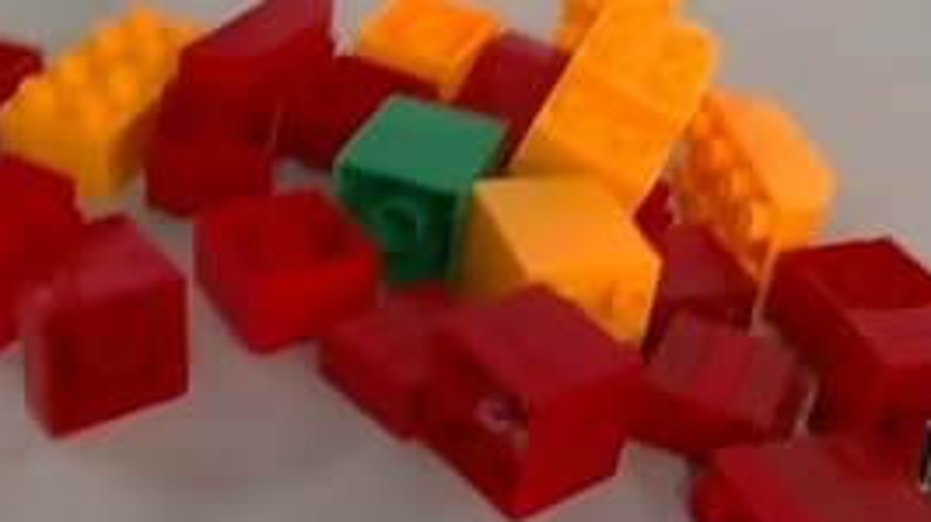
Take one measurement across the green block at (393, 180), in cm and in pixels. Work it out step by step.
Physical size ≈ 2.9 cm
Opposite edges: (342, 160), (462, 209)
Apparent size = √((462 - 342)² + (209 - 160)²) = 130 px
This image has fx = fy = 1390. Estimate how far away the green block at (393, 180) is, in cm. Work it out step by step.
Depth = focal length · physical size / apparent size = 1390 · 2.9 / 130 = 31.0 cm
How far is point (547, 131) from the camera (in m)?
0.320
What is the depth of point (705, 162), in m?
0.337
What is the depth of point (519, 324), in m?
0.271
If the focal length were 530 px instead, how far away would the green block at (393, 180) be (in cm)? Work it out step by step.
Depth = focal length · physical size / apparent size = 530 · 2.9 / 130 = 11.8 cm
